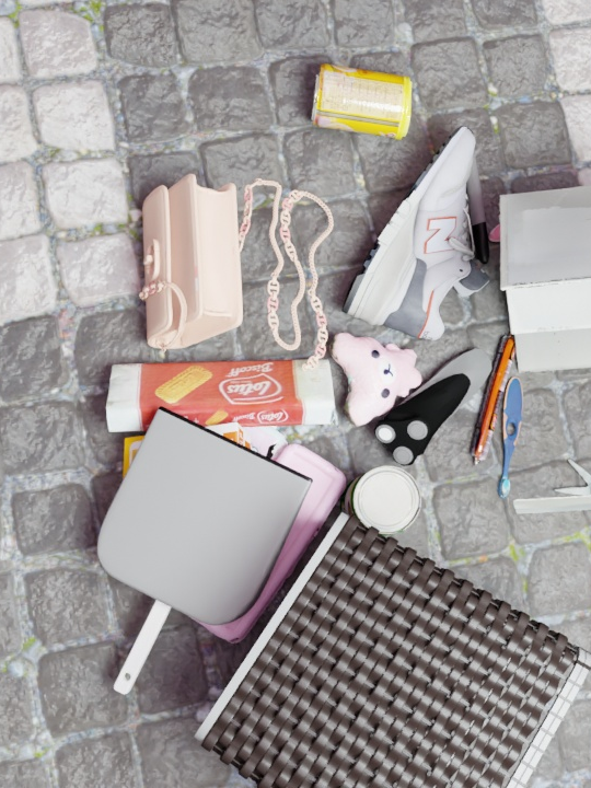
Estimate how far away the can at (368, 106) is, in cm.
109.2
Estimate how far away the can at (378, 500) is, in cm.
100.2
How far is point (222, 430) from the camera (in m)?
0.97
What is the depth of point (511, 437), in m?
1.09
